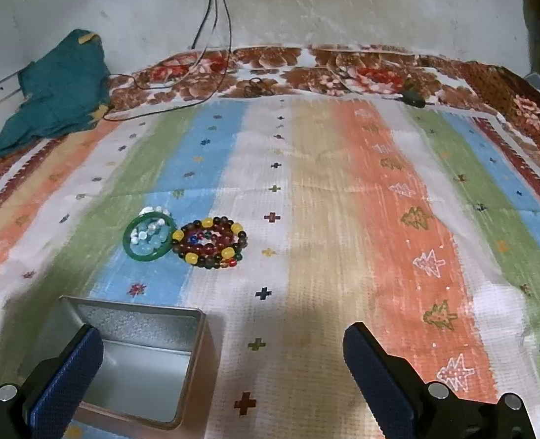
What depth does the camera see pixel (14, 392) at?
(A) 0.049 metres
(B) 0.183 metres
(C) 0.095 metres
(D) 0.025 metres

A

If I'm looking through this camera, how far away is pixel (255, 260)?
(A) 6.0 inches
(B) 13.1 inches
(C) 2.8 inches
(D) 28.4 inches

B

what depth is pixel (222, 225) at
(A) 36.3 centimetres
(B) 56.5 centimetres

A

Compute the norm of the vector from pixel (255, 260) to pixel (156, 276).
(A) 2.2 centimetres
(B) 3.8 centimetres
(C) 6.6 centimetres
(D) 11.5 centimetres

D

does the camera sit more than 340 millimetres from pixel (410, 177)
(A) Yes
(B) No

A

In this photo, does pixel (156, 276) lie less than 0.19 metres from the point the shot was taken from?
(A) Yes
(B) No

B

